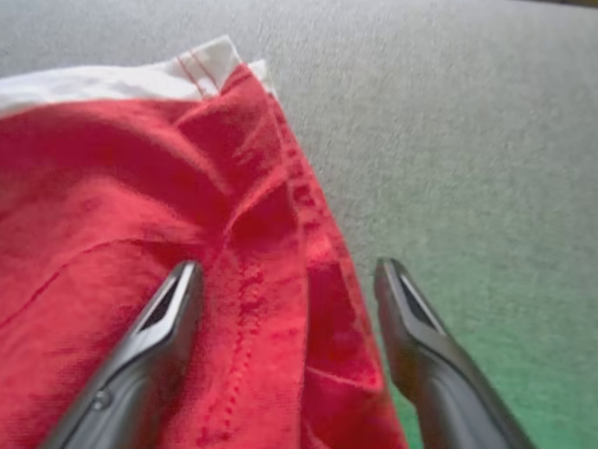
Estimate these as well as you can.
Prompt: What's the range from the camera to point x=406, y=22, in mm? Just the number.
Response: 172

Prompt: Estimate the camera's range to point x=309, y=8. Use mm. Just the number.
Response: 184

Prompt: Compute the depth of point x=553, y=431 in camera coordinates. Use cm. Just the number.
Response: 9.3

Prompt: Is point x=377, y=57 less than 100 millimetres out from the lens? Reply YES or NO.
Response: NO.

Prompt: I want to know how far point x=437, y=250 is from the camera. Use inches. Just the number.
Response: 4.5

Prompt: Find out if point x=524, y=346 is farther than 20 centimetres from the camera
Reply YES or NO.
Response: NO.

